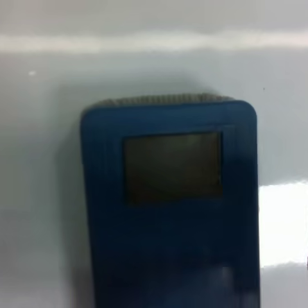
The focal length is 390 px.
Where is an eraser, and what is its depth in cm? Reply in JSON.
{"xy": [169, 205], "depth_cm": 12.1}
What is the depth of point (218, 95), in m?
0.151
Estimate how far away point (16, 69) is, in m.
0.141
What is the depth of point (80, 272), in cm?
15.0
